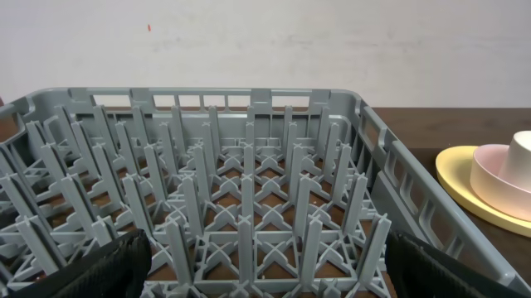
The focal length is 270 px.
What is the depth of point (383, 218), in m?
0.20
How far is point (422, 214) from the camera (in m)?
0.24
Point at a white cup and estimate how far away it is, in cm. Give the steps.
Pixel: (515, 170)
Edges: (514, 134), (514, 185)
Size in pixels = 185 − 134 = 51 px
Actual size ≈ 6.1 cm
Depth = focal length × actual size ÷ size in pixels = 270 × 6.1 ÷ 51 = 32.3 cm
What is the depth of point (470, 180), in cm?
37.5
